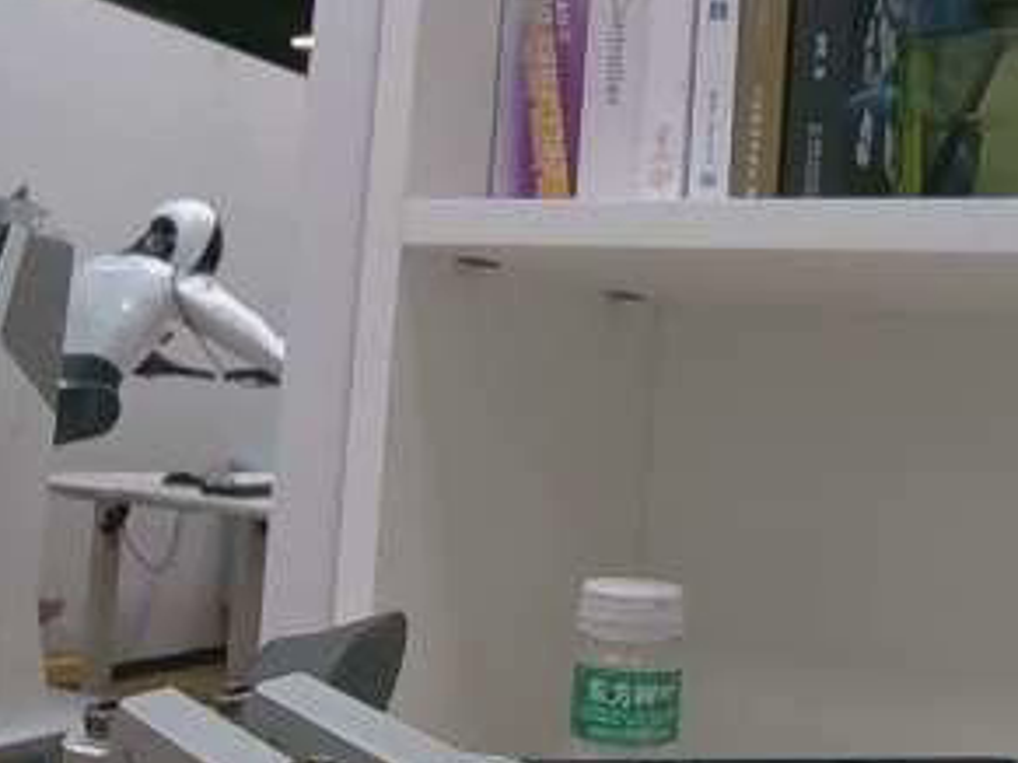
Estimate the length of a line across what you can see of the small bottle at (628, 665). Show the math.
Real size: about 3.8 cm
Edge pixels: (579, 664), (681, 668)
Apparent size = sqrt((681 - 579)^2 + (668 - 664)^2) = 102 px
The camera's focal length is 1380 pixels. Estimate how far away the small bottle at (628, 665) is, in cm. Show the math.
Depth = focal length * real size / apparent size = 1380 * 3.8 / 102 = 51.4 cm
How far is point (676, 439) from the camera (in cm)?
74.1
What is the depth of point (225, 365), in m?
3.249
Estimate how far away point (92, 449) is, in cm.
411.1
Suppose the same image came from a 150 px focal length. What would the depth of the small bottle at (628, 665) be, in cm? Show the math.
Depth = focal length * real size / apparent size = 150 * 3.8 / 102 = 5.6 cm
